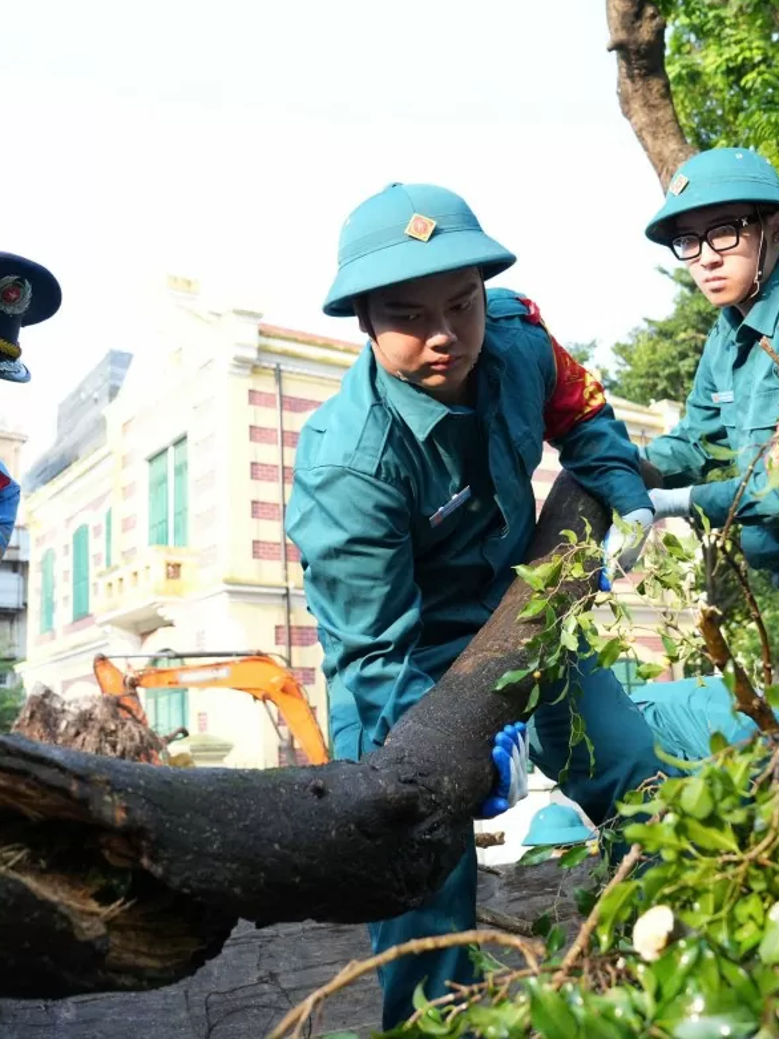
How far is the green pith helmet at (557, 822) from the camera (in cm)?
539.8
